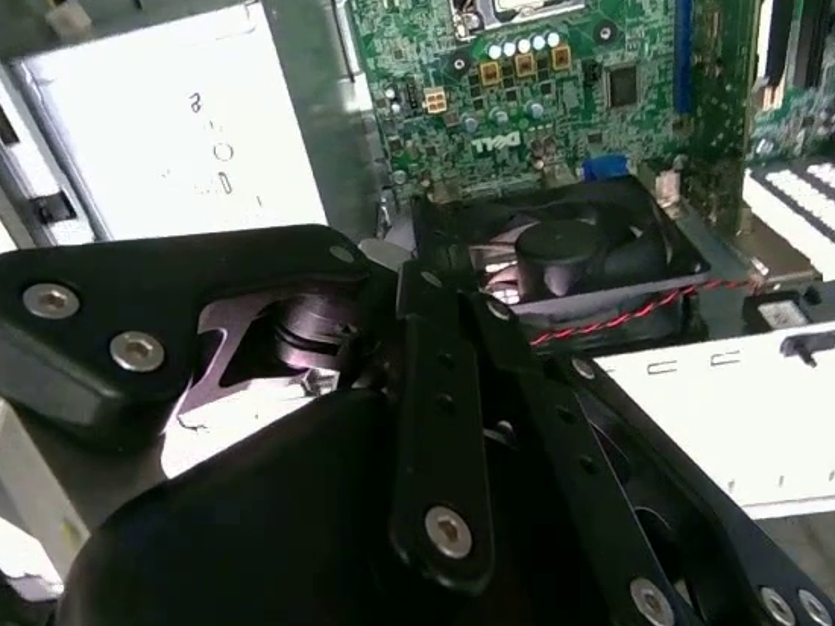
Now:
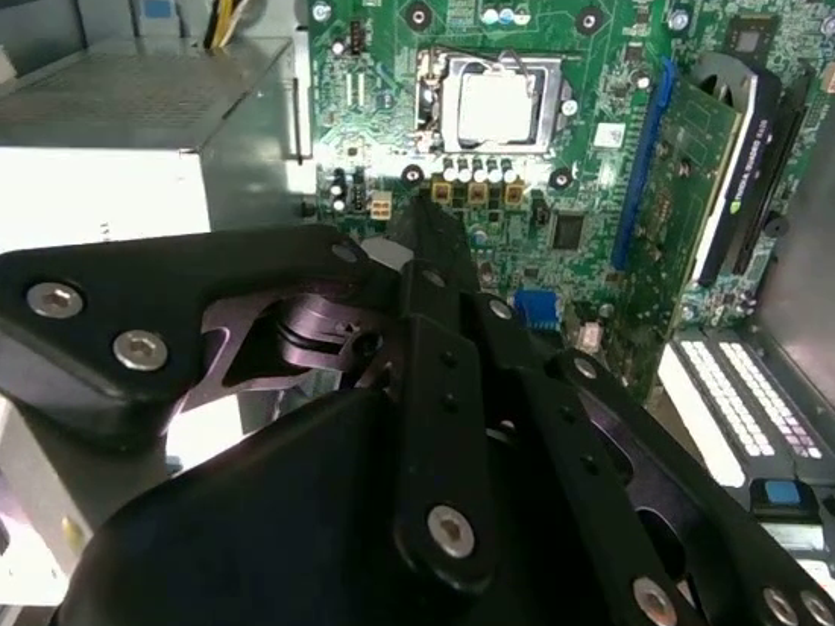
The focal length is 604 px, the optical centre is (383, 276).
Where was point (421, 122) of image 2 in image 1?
[457, 6]
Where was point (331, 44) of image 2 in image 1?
out of view
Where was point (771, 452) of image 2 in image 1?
out of view
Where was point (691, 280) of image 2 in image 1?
[757, 78]
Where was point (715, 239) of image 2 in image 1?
[774, 26]
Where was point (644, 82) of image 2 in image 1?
out of view
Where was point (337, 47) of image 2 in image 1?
out of view
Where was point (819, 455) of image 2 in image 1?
out of view
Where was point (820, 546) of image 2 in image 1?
out of view
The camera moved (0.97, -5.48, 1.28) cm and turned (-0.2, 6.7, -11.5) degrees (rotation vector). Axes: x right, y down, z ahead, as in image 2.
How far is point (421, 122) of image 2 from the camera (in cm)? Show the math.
Match in image 1: (457, 6)
Lens distortion: small
With the camera's turn undone = (457, 6) rotated by (0.2, -6.7, 11.5) degrees = (438, 20)
Shift in y = 20 - 122 = -102 px
Pixels from centre = 20 - 276 = -256 px
Depth = (focal length · move down - pixels from centre · move ahead) / shift = (604 · (-5.48) - (-256) · 1.28) / (-102) = (-3309.92 - (-327.68)) / (-102) = -2982.24 / (-102) = 29.2 cm
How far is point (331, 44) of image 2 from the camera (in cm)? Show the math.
Match in image 1: out of view, so can't triangulate
Depth ≈ 27.2 cm
